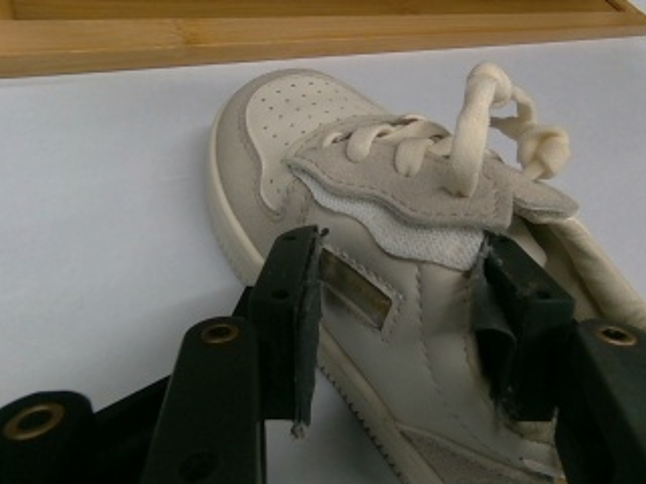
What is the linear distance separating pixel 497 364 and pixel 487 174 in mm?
36

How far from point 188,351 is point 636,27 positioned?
1.415 feet

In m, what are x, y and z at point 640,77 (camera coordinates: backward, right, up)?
(-0.307, 0.236, 0.123)

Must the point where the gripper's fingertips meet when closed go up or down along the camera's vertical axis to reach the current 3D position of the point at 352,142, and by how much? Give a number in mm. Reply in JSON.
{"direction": "up", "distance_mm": 29}

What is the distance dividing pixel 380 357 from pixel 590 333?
40 mm

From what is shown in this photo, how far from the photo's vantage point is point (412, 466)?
0.092 metres

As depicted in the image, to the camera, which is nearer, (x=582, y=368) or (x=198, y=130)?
(x=582, y=368)

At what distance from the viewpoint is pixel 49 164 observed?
0.153 metres

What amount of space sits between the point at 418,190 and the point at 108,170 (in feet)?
0.387

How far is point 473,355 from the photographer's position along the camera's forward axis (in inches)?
3.02

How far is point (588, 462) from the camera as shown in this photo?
0.061 meters

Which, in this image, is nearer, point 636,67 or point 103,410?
point 103,410

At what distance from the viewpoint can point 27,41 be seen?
0.554 ft

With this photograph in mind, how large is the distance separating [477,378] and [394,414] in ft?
0.077

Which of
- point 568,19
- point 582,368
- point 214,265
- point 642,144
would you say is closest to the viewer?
point 582,368

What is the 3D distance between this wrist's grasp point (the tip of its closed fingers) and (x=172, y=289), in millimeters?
69

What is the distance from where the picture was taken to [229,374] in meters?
0.062

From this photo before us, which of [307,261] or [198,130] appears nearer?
[307,261]

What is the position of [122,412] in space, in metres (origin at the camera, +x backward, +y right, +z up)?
(-0.068, -0.030, -0.026)

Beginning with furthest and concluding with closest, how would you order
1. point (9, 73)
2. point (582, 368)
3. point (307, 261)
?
point (9, 73) → point (307, 261) → point (582, 368)

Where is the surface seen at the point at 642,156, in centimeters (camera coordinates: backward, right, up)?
(-24.7, 19.2, 5.2)

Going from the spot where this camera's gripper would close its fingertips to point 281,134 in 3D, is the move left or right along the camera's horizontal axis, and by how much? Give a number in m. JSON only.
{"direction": "left", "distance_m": 0.029}

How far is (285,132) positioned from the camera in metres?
0.125

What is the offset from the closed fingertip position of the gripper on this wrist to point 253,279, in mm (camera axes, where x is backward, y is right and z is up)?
(-12, -37, -3)

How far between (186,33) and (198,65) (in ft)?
0.045

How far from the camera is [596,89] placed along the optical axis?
27.9 centimetres

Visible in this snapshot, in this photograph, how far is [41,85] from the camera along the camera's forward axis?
17.0cm
